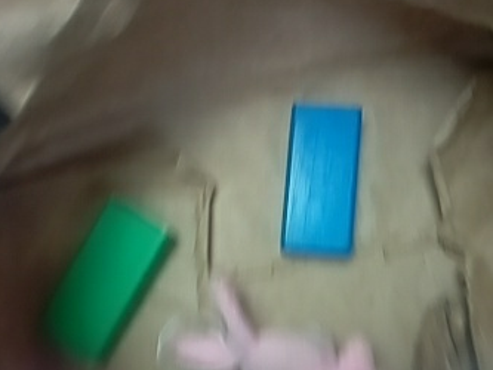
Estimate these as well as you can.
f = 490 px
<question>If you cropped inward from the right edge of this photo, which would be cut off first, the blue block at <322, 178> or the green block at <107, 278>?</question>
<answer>the blue block</answer>
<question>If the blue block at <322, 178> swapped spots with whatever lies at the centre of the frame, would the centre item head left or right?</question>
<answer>right</answer>
